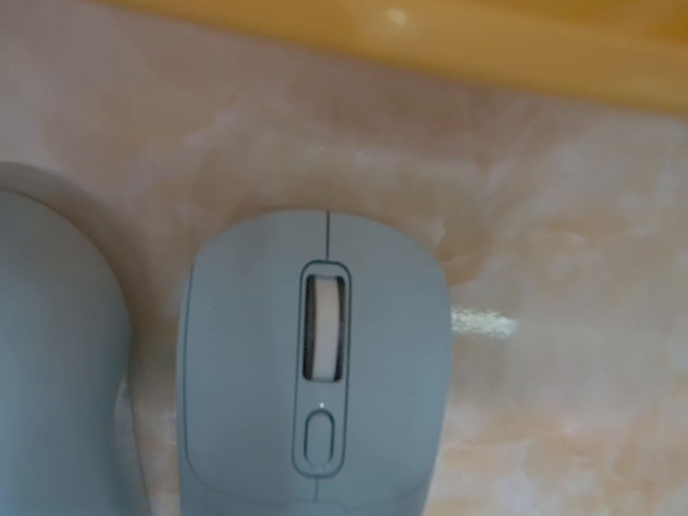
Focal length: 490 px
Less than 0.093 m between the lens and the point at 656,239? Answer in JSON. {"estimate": false}
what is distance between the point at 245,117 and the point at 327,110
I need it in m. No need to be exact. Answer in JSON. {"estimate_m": 0.02}
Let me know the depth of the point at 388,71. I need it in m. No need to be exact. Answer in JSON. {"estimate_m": 0.11}
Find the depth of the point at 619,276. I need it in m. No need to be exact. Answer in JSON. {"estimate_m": 0.13}
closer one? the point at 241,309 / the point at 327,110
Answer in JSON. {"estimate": "point at 241,309"}
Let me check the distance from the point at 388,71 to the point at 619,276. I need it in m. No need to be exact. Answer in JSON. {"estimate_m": 0.08}
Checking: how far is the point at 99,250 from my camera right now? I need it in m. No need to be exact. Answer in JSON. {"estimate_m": 0.11}
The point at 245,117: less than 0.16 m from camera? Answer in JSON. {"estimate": true}
